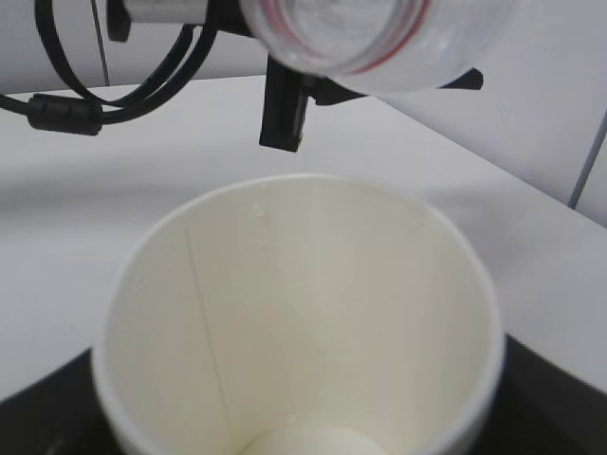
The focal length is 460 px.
<question>Distance from camera: which is greater, pixel 50,314 or pixel 45,170?</question>
<answer>pixel 45,170</answer>
<question>In terms of depth, which comes first from the camera: pixel 156,36 or pixel 52,169?</question>
<answer>pixel 52,169</answer>
<question>distance from camera to pixel 27,355 (cm)? Digits only.</question>
<answer>23.0</answer>
<question>Say the depth of pixel 58,304. [cm] Digits only.</question>
<answer>26.3</answer>
